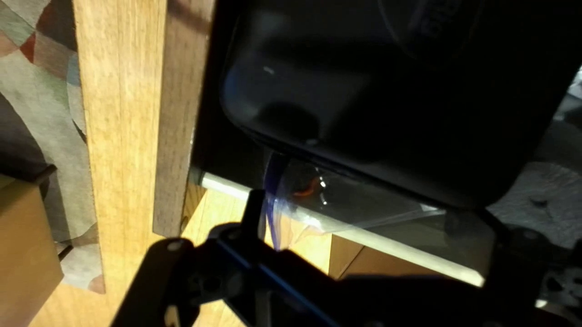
> Which of these two is further from the camera: the spot at pixel (189, 151), the spot at pixel (360, 26)?
spot at pixel (189, 151)
> depth from camera for the spot at pixel (182, 49)
[metres] Leave out the unit.
0.115
> Tell me how far into the scene the spot at pixel (543, 171) sits, measured from the camera. [metres] Leave out the unit.
0.155
> How far does the camera sit from the spot at pixel (232, 278), in metres? Leave out the unit.
0.116
> Is distance camera to the case at (377, 113) smaller than 0.067 meters?
nope
